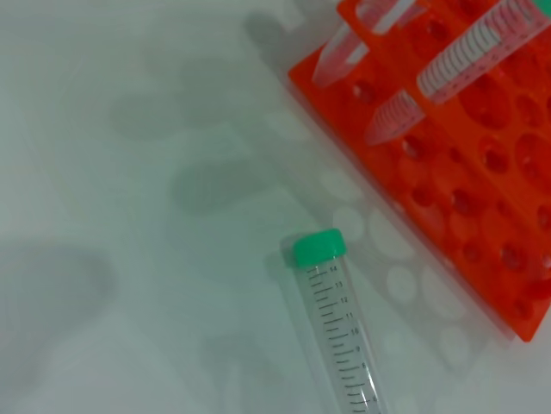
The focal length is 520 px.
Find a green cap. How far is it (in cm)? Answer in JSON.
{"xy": [318, 247], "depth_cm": 21.3}
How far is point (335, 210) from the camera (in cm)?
24.3
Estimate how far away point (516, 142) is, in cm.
22.2
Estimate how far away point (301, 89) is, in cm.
24.9
